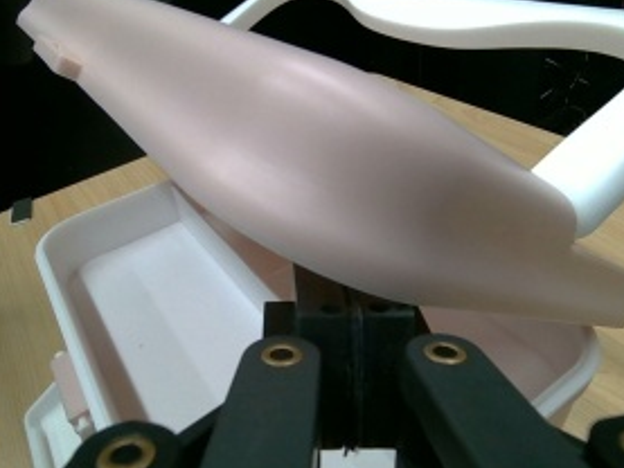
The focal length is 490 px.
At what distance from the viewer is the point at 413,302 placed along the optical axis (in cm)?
8.0

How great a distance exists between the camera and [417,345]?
72 millimetres

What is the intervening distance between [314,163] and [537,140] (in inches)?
20.73

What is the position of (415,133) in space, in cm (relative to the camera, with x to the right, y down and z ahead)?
(1.4, -1.3, 6.6)

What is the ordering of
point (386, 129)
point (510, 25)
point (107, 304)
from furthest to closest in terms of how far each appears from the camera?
point (107, 304) → point (510, 25) → point (386, 129)

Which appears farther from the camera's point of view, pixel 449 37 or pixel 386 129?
pixel 449 37

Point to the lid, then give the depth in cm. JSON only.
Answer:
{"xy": [325, 147], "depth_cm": 6.8}

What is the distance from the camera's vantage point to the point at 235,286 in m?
0.234

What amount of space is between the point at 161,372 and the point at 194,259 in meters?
0.070

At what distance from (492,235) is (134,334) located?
0.182 metres

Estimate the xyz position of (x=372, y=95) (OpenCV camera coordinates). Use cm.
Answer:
(0.8, -1.9, 6.6)

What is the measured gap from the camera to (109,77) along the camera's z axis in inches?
4.21

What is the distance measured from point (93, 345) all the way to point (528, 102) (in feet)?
5.728

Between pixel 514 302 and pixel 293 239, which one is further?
pixel 514 302

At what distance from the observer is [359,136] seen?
0.066 metres

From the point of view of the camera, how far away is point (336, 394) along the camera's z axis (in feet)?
0.263

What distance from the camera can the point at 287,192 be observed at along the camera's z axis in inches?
2.77

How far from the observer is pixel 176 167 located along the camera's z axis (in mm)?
82
